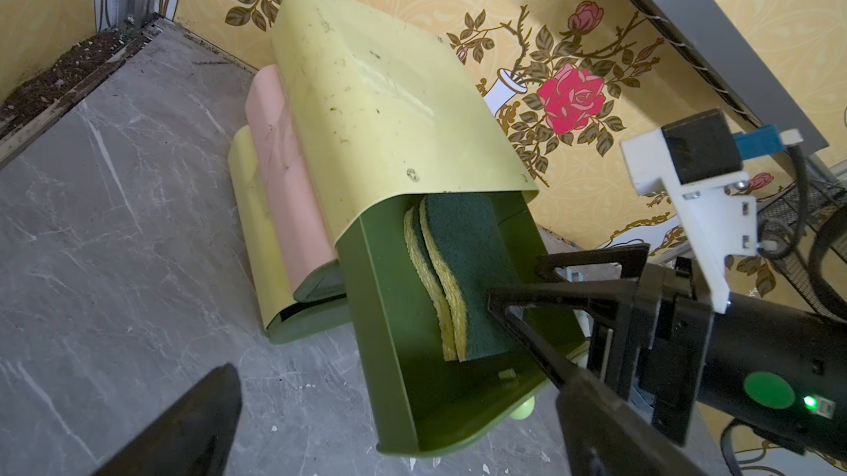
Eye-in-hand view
I need to line up with the sponge near (413, 232). How far sideways? Measure in m.
Answer:
Right 0.016 meters
What is the forward (approach-axis) distance from the jaw tips to the sponge near (413, 232)? Measure in m.
Answer:
0.173 meters
